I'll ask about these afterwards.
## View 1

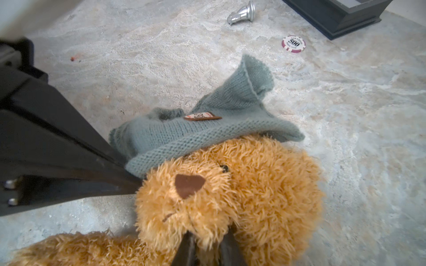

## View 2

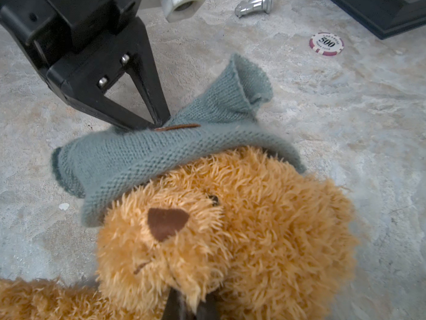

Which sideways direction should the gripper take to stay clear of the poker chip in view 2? left
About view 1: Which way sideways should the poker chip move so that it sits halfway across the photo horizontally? left
